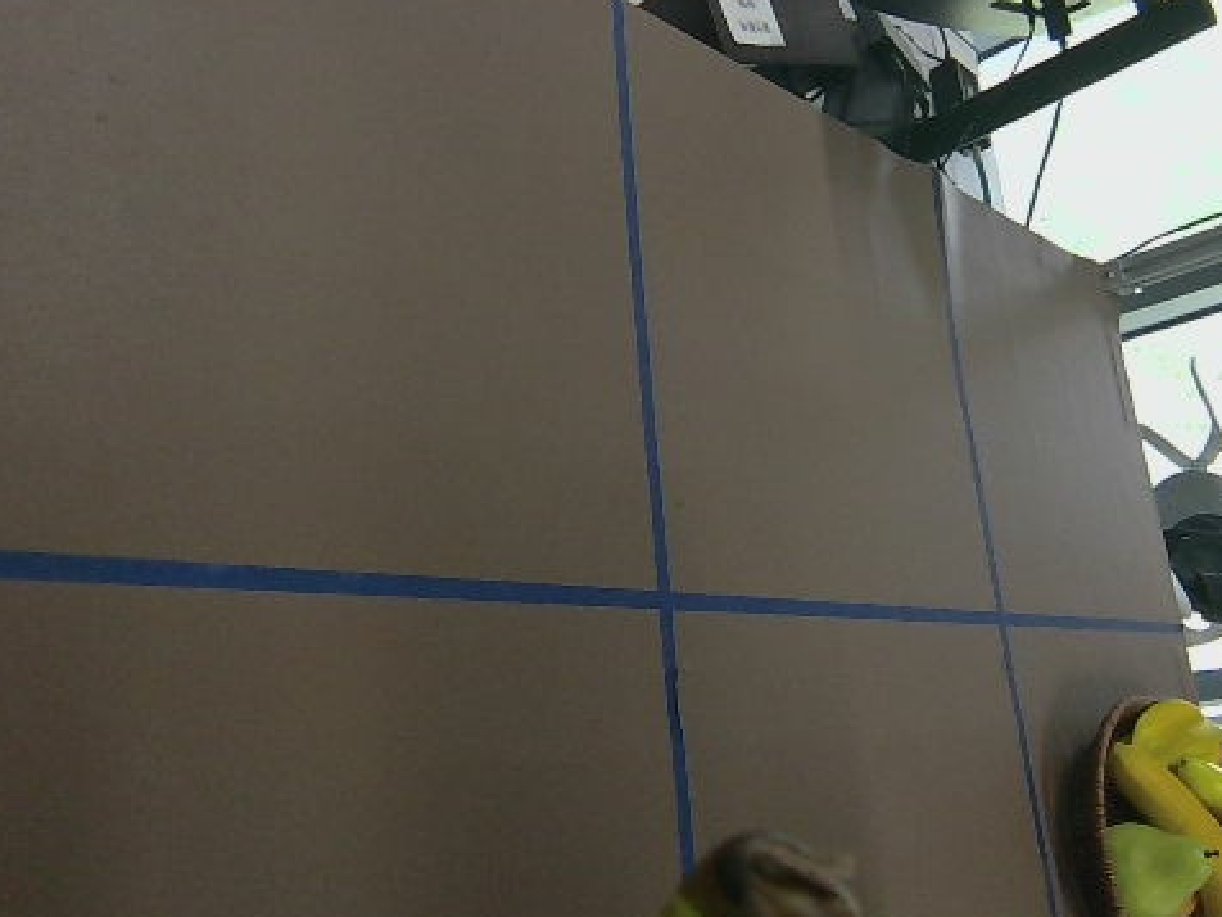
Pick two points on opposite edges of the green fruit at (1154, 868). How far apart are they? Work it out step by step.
Actual span ≈ 6.9 cm
Opposite edges: (1114, 880), (1205, 855)
Apparent span = sqrt((1205 - 1114)^2 + (880 - 855)^2) = 94 px
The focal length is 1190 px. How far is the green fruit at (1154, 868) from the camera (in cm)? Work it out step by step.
Depth = focal length * actual span / apparent span = 1190 * 6.9 / 94 = 87.4 cm
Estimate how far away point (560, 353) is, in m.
0.649
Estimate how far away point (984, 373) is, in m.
1.032
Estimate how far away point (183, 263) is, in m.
0.496
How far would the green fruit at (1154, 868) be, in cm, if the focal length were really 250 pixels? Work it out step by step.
Depth = focal length * actual span / apparent span = 250 * 6.9 / 94 = 18.4 cm
